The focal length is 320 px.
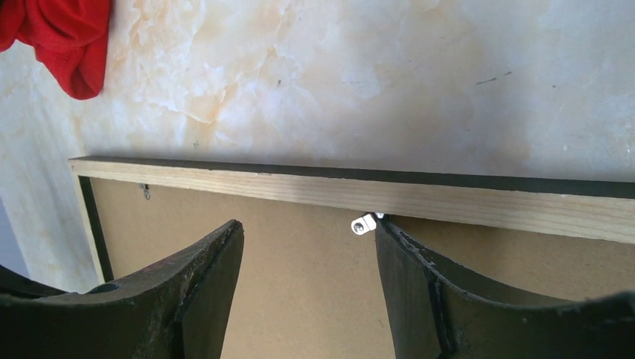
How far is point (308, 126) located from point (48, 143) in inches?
14.58

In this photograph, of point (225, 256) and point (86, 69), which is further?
point (86, 69)

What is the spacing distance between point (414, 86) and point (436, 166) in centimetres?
3.6

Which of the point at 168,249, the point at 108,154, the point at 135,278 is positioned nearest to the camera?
the point at 135,278

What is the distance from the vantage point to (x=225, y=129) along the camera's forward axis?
8.19 inches

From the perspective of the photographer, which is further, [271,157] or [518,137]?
[271,157]

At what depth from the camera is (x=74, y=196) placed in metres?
0.369

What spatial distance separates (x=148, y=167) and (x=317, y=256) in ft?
0.465

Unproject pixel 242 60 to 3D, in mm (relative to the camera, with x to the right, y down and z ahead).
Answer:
(-44, -71, 187)

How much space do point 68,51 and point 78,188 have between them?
136 mm

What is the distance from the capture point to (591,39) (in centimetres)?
10.5

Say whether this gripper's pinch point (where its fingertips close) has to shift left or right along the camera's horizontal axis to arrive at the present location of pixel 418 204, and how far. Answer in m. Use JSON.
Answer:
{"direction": "right", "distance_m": 0.045}

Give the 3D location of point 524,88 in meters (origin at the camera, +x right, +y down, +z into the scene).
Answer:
(0.076, -0.034, 0.117)

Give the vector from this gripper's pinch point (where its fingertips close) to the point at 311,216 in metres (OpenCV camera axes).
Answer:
(0.000, -0.001, 0.035)

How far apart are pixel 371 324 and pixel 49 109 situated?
1.318ft

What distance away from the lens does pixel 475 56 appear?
0.124 metres

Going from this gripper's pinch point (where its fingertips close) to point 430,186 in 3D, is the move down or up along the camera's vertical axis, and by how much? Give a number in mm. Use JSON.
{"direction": "up", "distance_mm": 19}

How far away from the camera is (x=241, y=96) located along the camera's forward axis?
7.64 inches

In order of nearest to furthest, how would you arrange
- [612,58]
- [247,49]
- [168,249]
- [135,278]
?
[135,278], [612,58], [247,49], [168,249]

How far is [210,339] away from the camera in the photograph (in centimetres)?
10.2

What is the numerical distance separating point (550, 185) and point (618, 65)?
0.140 feet

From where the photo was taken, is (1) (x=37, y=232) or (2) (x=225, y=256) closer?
(2) (x=225, y=256)

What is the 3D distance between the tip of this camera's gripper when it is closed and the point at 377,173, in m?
0.040

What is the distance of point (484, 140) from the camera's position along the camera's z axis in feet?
0.423

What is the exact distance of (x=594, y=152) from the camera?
111 mm

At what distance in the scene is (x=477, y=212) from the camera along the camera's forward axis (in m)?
0.121

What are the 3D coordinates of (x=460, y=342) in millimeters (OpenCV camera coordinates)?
(29, 33, 66)
